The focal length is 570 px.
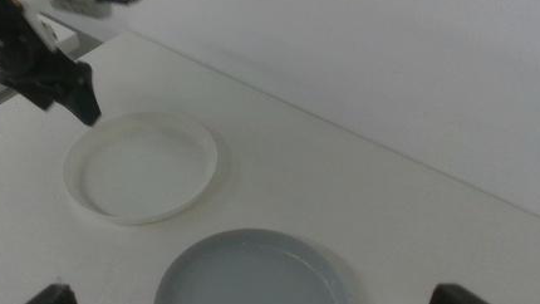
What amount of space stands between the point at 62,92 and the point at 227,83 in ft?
0.99

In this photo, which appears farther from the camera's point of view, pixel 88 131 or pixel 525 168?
pixel 88 131

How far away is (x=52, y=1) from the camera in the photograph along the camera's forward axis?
1.876 feet

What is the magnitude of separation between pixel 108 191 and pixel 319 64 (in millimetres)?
302

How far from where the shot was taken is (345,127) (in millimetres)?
752

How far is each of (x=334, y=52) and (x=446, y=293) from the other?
60.1cm

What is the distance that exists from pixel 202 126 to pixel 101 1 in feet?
0.66

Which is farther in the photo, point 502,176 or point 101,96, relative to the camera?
point 101,96

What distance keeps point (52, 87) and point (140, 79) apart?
0.25 metres

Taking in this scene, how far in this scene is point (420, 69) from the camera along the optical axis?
0.64 m

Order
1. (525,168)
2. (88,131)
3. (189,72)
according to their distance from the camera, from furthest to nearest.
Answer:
(189,72) > (88,131) > (525,168)

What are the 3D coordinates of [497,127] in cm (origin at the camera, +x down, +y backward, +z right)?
(-2.5, -62.4, 23.6)

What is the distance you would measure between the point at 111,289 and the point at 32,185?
0.625ft

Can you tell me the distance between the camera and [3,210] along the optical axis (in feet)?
2.06

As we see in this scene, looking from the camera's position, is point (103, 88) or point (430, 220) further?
point (103, 88)

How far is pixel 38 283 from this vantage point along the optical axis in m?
0.56

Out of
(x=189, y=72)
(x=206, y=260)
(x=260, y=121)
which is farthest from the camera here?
(x=189, y=72)

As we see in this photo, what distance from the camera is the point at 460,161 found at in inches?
26.69

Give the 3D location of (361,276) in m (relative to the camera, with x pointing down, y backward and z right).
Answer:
(0.127, -0.585, 0.092)

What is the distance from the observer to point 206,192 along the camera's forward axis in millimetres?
665

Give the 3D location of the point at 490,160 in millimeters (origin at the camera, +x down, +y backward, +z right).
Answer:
(10, -652, 240)

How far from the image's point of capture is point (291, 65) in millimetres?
747

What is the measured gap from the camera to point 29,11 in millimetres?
529
